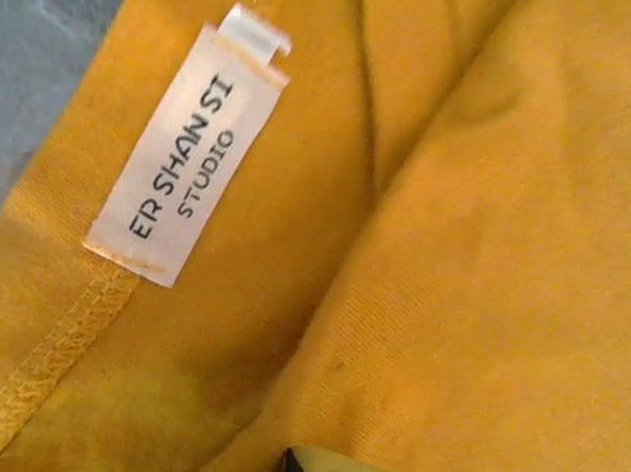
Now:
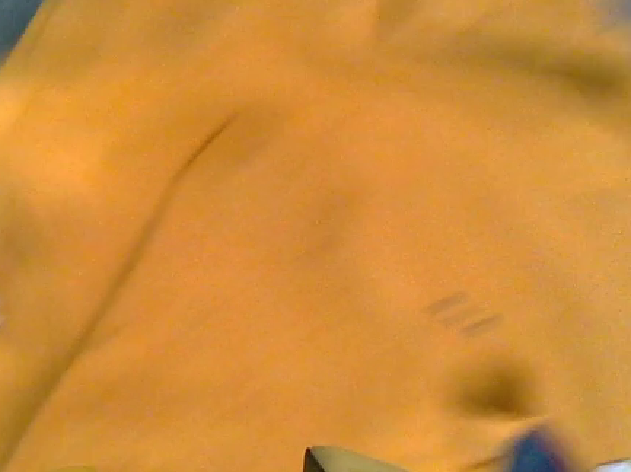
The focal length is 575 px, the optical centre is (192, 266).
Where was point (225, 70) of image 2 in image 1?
out of view
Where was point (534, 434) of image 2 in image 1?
out of view
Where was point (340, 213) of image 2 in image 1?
out of view
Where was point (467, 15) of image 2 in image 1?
out of view
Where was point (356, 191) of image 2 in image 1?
out of view
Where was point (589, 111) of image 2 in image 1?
out of view
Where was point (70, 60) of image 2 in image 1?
out of view
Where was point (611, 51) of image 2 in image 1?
out of view
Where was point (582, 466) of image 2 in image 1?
out of view
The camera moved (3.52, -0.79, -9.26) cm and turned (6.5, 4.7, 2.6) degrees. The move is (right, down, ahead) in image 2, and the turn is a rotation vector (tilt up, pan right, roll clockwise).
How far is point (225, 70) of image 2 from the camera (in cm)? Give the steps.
Same point in image 1: out of view, so can't triangulate
Estimated depth ~ 20.2 cm
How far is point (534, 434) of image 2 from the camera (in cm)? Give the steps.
Same point in image 1: out of view, so can't triangulate
Estimated depth ~ 23.6 cm
